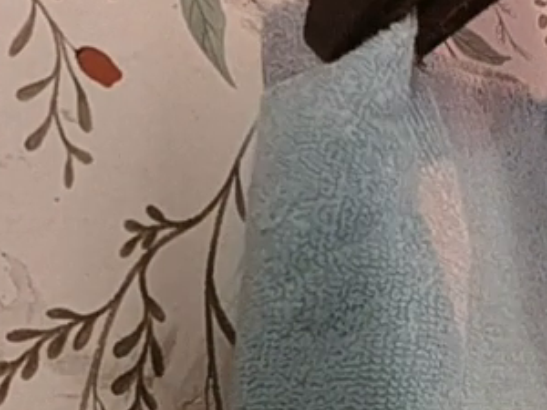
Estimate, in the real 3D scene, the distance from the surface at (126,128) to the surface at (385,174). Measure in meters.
Around 0.056 m.
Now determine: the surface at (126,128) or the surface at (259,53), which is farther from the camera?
The surface at (259,53).
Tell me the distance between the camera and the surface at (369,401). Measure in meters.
Around 0.097 m.
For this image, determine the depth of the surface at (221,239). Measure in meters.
Around 0.135 m.
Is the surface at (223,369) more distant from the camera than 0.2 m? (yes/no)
No.
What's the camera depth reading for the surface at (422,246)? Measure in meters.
Around 0.110 m.
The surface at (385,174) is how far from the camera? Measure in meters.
Around 0.110 m.
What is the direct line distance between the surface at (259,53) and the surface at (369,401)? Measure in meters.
Around 0.093 m.
